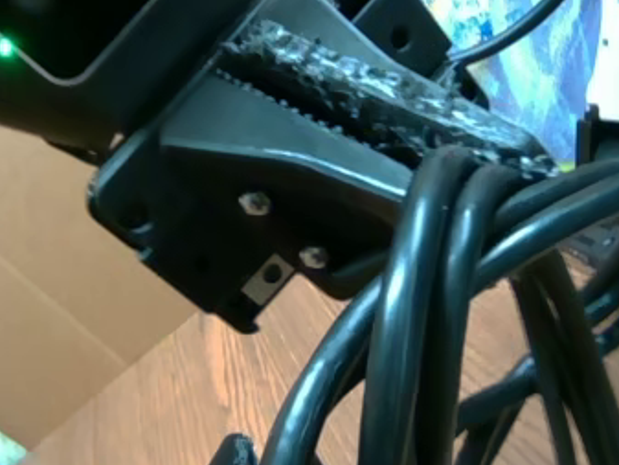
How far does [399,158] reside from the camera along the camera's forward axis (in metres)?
0.11

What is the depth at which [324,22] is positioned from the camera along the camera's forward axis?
0.13 meters

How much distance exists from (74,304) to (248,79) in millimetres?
802

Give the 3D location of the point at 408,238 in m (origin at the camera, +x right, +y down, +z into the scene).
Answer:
(0.012, 0.001, 0.075)

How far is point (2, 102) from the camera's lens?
19.4 cm

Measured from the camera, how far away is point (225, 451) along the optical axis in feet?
0.28

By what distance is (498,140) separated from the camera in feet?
0.30

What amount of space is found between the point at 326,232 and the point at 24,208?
0.75 meters

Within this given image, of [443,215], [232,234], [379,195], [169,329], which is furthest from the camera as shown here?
[169,329]

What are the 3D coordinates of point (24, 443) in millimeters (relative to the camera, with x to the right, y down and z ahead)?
(-450, 334, 905)

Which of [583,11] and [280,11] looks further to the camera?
[583,11]

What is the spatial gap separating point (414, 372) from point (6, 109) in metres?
0.18

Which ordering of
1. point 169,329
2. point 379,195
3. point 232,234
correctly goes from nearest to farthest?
point 379,195 < point 232,234 < point 169,329

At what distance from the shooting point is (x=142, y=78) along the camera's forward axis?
14.4 cm

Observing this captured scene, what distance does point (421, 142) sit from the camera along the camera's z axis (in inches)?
4.09

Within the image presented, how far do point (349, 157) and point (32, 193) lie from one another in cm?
77.2

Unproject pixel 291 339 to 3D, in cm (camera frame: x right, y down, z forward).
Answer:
(-2.3, 12.7, 70.5)

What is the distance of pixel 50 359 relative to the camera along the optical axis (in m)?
0.87

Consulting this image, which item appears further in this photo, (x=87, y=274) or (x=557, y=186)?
(x=87, y=274)

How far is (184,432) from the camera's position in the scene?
2.270 ft

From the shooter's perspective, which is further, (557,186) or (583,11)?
(583,11)

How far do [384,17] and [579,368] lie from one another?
112mm

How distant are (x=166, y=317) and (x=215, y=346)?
5.42 inches
